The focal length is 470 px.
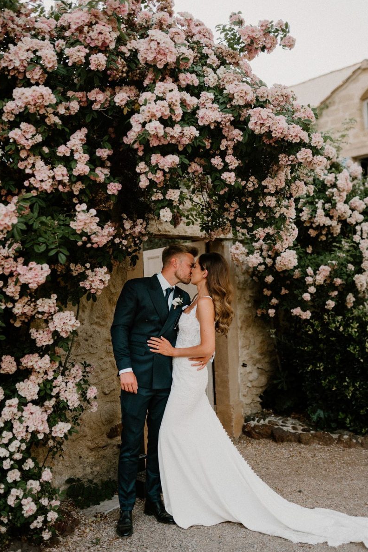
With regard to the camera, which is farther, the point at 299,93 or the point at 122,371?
the point at 299,93

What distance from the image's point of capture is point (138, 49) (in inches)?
115

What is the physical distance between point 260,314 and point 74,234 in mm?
3642

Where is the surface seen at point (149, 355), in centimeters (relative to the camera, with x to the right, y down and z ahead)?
(-25, 58, 342)

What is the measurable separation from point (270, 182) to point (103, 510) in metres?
2.77

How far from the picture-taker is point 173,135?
2824 mm

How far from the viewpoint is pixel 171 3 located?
328cm

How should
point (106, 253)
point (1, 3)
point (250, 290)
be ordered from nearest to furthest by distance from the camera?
point (1, 3) → point (106, 253) → point (250, 290)

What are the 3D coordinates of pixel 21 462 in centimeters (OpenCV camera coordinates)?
(-103, 118, 298)

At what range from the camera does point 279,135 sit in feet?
9.72

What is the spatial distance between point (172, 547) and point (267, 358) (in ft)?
11.1

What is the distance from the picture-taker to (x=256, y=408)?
6040mm

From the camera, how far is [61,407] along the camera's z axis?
3.10 m

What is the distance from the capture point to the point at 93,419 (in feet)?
12.9

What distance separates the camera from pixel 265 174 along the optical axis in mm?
3423

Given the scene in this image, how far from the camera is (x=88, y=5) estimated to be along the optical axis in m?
2.68

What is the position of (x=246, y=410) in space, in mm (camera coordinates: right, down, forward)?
(787, 1681, 5896)

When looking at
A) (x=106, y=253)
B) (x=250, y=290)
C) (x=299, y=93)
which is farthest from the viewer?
(x=299, y=93)

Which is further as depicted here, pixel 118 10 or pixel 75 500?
pixel 75 500

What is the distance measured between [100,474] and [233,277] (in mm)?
2803

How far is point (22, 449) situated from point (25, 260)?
113cm

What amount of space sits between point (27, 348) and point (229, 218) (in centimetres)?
181

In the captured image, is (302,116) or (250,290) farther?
(250,290)
